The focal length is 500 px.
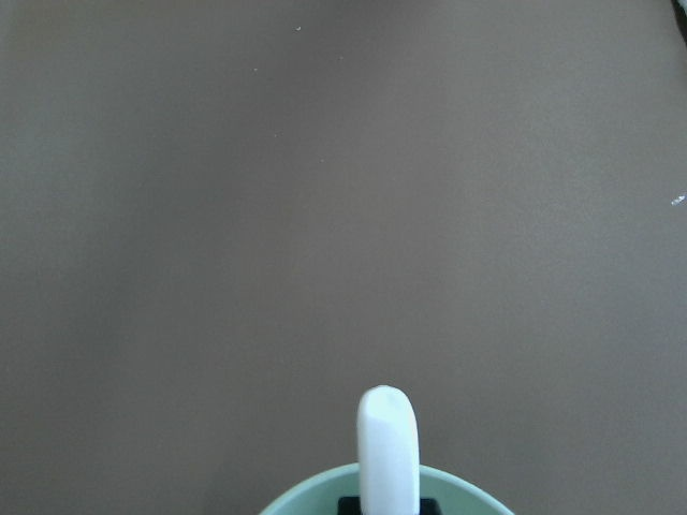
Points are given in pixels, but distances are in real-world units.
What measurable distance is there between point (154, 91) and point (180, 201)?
9.4 cm

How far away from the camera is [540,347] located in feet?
0.809

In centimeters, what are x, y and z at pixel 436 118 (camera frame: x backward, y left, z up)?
(-30.8, -5.7, 8.5)

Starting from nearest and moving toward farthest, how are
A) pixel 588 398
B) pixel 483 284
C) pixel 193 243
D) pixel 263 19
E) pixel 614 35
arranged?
pixel 588 398, pixel 483 284, pixel 193 243, pixel 614 35, pixel 263 19

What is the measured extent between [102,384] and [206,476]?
0.252ft

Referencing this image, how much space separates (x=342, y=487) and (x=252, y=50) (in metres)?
0.289

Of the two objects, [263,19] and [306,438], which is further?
[263,19]

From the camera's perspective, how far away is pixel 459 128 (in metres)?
0.303

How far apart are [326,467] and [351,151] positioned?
0.179 metres

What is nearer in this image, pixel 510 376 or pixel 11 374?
pixel 510 376

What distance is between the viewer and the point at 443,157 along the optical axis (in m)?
0.296

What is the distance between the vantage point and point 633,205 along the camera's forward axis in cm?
27.0

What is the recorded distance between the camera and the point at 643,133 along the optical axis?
287 millimetres

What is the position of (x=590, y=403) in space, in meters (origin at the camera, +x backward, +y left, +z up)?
(-0.234, -0.116, -0.070)

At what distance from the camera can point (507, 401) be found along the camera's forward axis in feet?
0.781

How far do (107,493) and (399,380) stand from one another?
15.3 cm

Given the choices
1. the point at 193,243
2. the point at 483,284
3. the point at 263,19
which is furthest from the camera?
the point at 263,19

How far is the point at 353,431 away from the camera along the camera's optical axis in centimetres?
24.1

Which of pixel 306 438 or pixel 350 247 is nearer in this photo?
pixel 306 438

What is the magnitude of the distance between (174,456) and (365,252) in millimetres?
143

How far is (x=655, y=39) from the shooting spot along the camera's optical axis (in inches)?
12.32

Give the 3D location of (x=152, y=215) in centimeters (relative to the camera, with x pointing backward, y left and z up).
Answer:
(-30.3, 11.7, 2.5)

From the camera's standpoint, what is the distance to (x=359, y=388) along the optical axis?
0.248 meters
